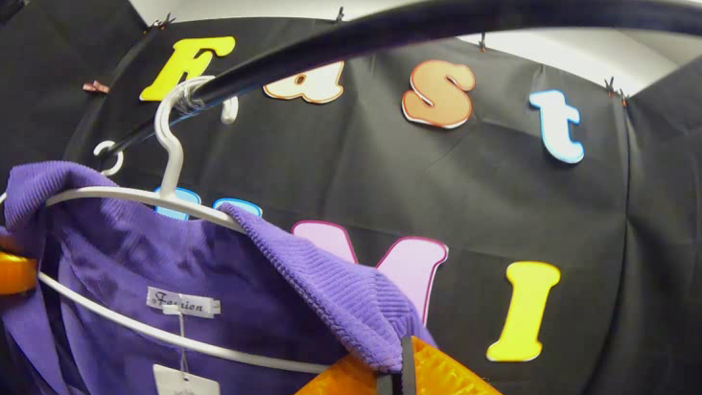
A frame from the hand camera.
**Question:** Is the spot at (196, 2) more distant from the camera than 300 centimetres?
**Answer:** nope

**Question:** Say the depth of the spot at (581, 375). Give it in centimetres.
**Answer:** 55.2

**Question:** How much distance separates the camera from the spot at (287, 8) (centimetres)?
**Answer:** 124.1

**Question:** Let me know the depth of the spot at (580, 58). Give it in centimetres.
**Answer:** 99.3

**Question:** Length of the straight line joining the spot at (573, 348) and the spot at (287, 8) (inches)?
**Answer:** 75.7

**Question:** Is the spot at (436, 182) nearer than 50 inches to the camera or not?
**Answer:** yep

